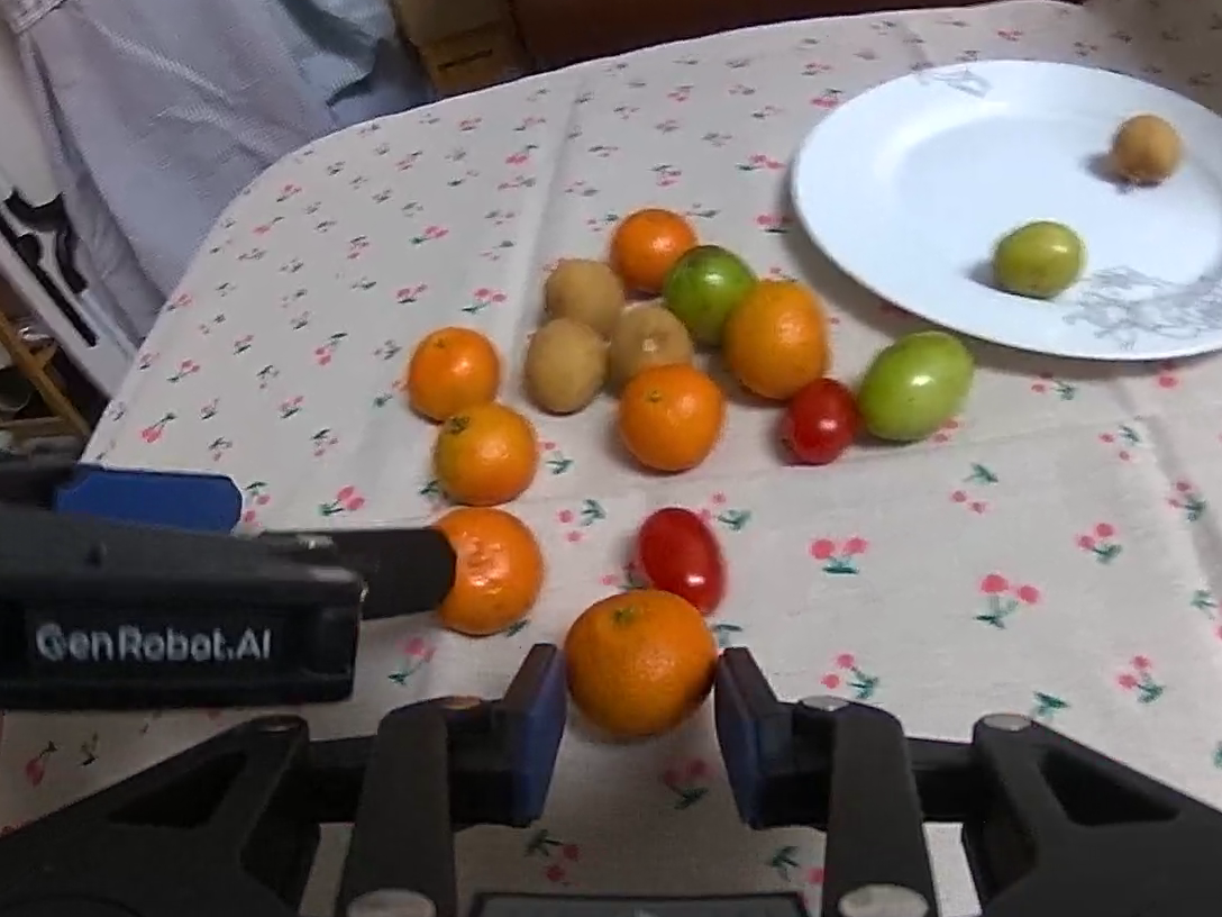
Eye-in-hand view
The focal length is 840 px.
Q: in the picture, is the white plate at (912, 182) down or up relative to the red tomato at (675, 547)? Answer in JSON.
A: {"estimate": "up"}
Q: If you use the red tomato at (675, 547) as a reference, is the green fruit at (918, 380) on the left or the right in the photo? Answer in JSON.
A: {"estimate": "right"}
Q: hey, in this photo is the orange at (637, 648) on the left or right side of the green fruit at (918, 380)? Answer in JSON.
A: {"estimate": "left"}
